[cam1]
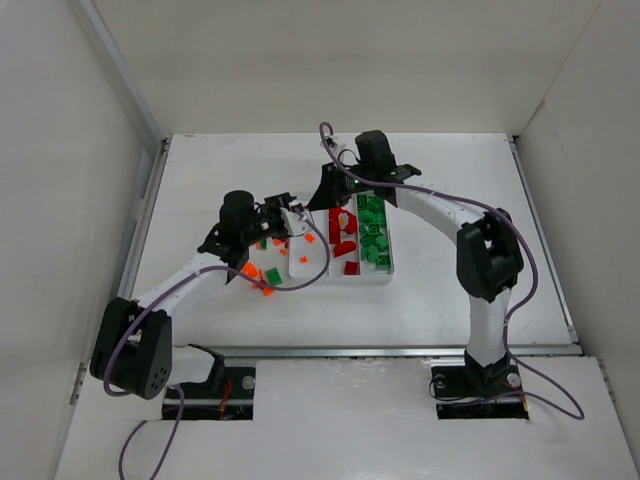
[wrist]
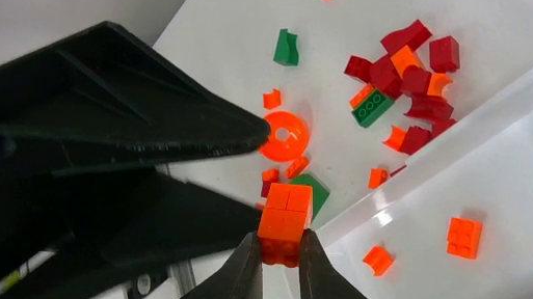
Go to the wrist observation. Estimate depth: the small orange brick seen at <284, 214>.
15 centimeters

